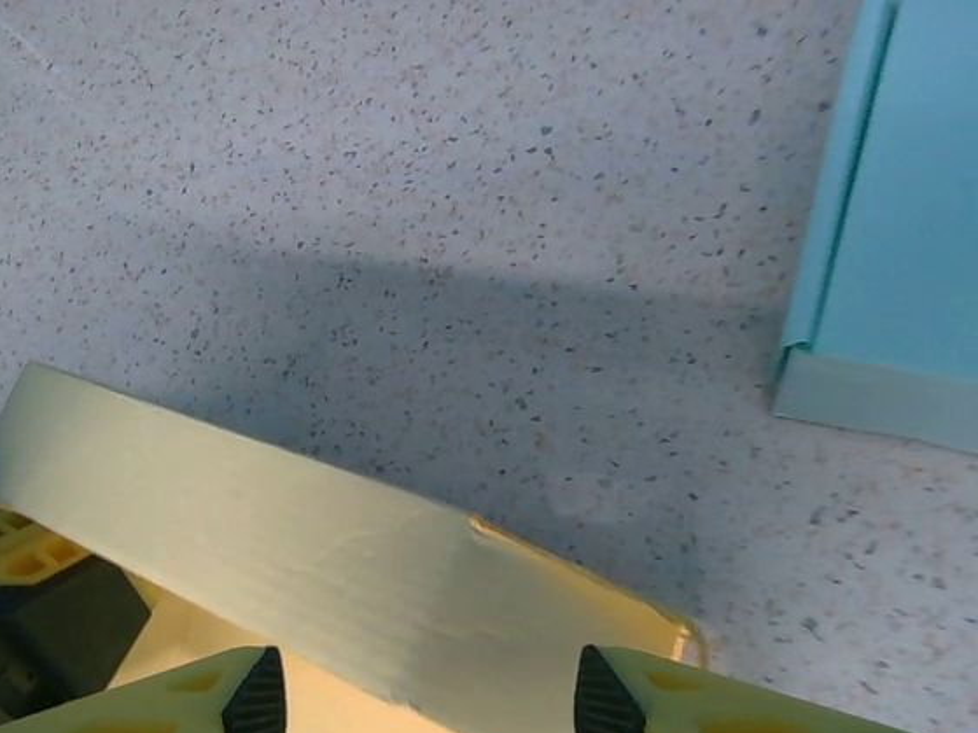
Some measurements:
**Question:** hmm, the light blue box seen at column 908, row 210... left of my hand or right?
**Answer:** Right

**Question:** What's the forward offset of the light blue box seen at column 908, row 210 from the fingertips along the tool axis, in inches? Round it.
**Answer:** Around 4 inches

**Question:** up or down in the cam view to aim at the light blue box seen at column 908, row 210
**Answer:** Up

